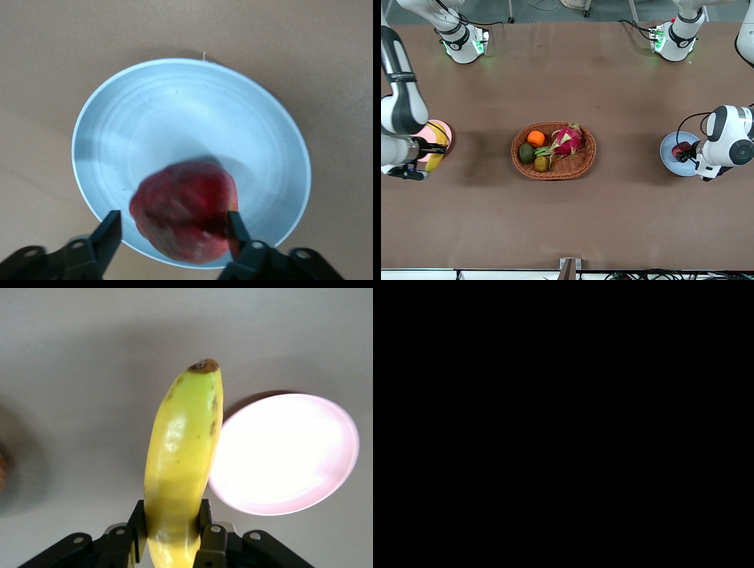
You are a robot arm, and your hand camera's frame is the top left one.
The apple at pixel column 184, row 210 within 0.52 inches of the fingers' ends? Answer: No.
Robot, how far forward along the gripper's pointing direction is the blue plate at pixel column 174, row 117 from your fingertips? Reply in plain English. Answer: The axial distance from the jaws to the blue plate at pixel column 174, row 117 is 1.4 inches.
